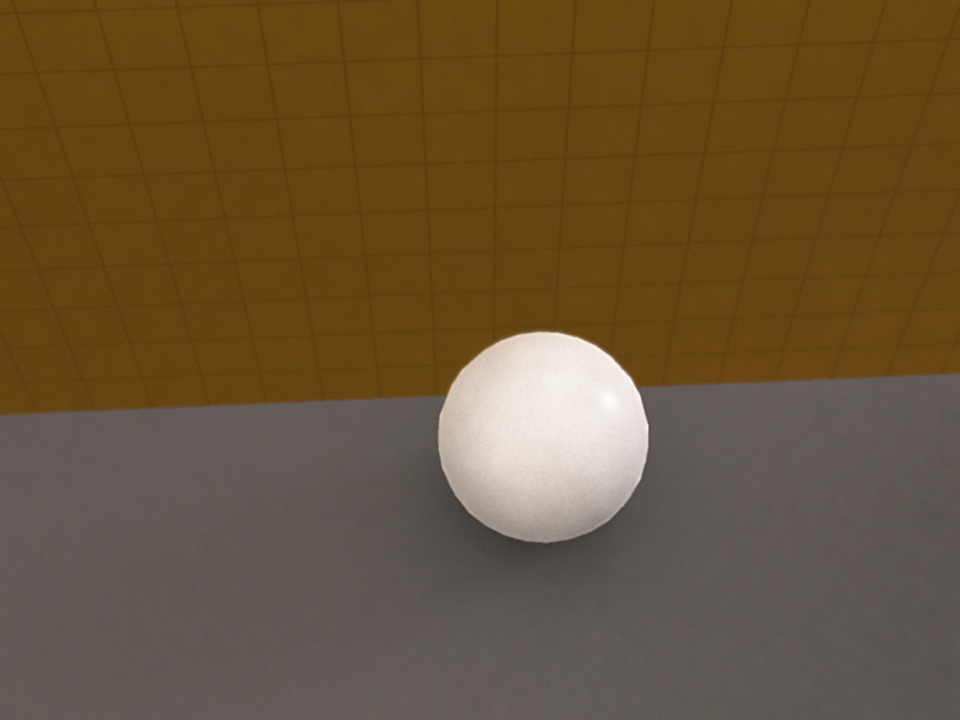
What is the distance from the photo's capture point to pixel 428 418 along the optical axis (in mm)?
459

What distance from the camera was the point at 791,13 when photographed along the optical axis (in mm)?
804

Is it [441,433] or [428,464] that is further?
[428,464]

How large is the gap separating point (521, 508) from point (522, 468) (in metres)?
0.013

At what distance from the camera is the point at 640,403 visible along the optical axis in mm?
411

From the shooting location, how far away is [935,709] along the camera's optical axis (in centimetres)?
40.2

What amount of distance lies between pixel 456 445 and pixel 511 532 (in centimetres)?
3.0

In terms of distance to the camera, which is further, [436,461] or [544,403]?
[436,461]

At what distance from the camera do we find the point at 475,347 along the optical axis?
1051 mm

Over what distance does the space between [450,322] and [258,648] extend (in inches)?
24.51

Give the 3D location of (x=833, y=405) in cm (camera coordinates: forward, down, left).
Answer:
(46.2, 1.5, -11.4)

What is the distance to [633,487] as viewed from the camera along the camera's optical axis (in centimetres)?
41.0

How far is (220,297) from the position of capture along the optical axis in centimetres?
98.8

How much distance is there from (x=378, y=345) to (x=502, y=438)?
658 millimetres

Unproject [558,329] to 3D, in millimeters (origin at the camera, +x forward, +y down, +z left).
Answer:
(1038, -22, -57)

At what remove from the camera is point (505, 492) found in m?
0.394

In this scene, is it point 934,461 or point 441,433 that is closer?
point 441,433
